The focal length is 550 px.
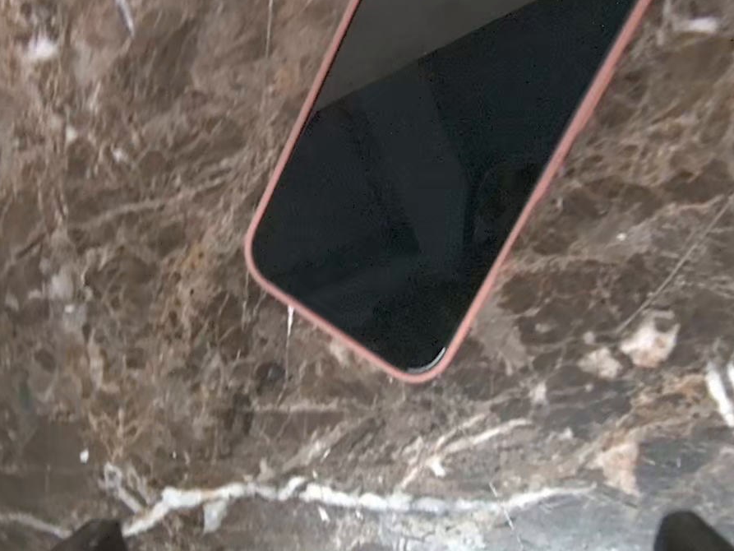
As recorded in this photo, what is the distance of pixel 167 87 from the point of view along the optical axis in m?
0.189

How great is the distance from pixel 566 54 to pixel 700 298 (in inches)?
2.90

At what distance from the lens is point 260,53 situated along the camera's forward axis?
7.01 inches

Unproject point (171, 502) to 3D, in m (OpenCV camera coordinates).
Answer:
(-0.070, 0.076, 0.210)

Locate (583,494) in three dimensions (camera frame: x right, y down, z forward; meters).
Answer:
(0.065, 0.061, 0.168)

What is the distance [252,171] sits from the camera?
18.4 cm

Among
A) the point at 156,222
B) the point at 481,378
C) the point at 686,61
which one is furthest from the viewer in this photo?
the point at 156,222

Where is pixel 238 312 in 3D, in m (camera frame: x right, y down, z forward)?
(-0.043, 0.011, 0.193)

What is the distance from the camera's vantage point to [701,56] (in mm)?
143

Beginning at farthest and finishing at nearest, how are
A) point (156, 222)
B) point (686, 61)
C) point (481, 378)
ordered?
1. point (156, 222)
2. point (481, 378)
3. point (686, 61)

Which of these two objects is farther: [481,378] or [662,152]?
[481,378]

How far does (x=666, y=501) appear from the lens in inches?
6.36

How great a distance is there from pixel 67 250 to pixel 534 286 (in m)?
0.167

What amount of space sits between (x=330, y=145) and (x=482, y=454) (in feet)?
0.332

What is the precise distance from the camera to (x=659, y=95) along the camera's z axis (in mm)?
147

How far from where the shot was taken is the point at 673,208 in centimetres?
15.0

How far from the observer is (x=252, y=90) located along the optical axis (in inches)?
7.10

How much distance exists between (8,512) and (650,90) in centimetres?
27.2

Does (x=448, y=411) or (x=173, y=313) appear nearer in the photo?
(x=448, y=411)

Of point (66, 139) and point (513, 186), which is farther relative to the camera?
point (66, 139)

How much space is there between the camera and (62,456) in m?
0.221

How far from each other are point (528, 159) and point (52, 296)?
0.585ft

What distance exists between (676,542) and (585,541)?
3.54 inches
